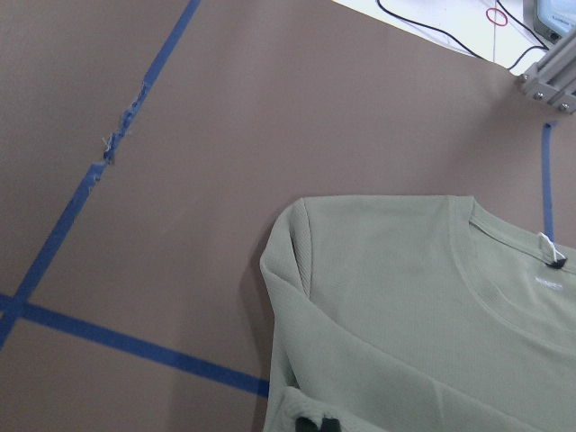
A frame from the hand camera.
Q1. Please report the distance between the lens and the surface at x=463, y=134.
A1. about 42.9 centimetres

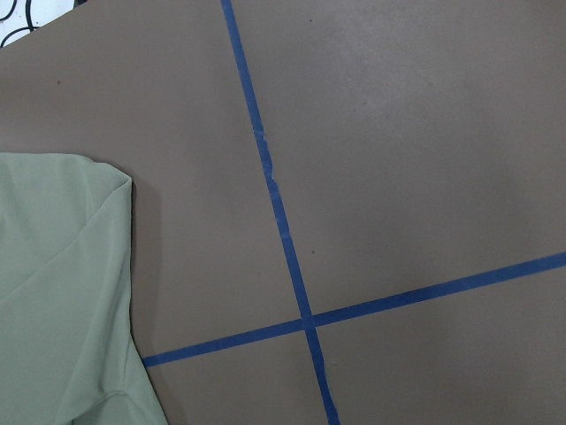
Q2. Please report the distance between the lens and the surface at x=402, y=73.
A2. about 35.4 centimetres

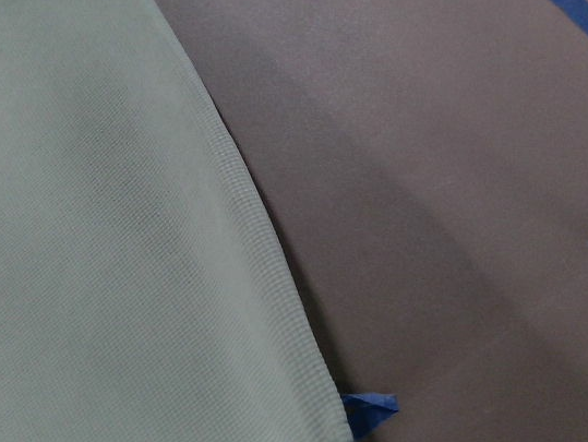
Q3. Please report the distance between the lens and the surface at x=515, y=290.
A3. about 19.9 centimetres

